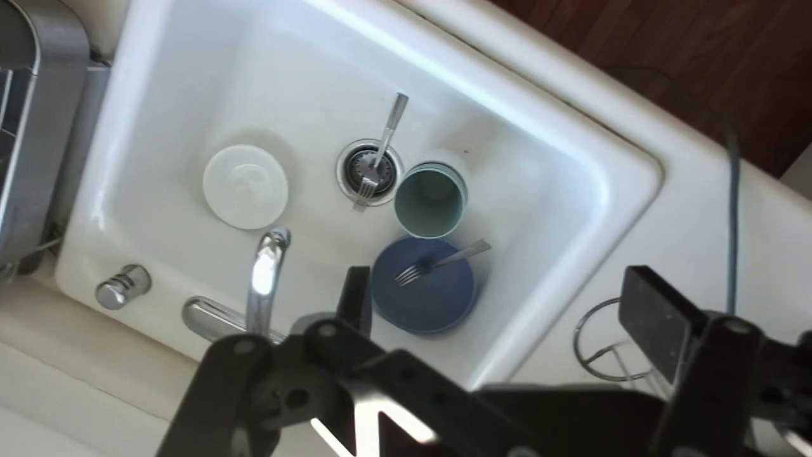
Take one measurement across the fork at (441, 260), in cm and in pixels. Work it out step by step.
Actual size ≈ 16.2 cm
Endpoints: (395, 280), (486, 242)
Apparent size = √((486 − 395)² + (280 − 242)²) = 99 px
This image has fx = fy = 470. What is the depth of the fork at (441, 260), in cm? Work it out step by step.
Depth = focal length × actual size ÷ apparent size = 470 × 16.2 ÷ 99 = 76.9 cm
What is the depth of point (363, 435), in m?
0.098
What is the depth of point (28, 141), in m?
0.485
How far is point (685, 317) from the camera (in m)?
0.126
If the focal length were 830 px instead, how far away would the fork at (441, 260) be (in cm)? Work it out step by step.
Depth = focal length × actual size ÷ apparent size = 830 × 16.2 ÷ 99 = 135.8 cm
